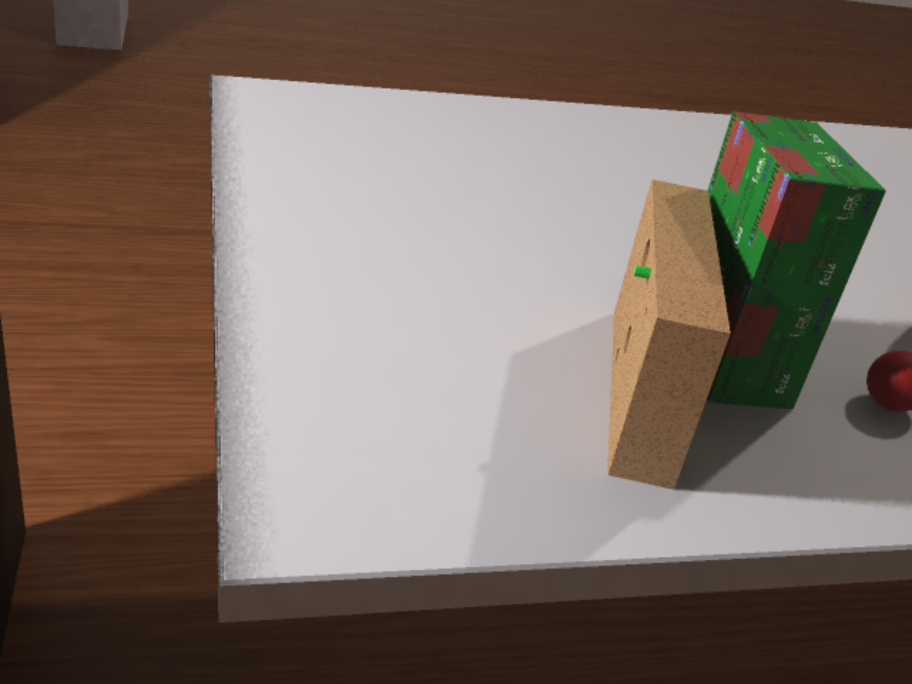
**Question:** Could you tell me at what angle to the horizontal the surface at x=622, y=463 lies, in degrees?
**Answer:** 90°.

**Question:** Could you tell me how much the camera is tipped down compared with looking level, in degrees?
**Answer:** 33°.

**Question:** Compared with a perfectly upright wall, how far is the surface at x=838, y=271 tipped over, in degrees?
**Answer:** 0°.

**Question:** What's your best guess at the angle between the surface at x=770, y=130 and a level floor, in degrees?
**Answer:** 0°.

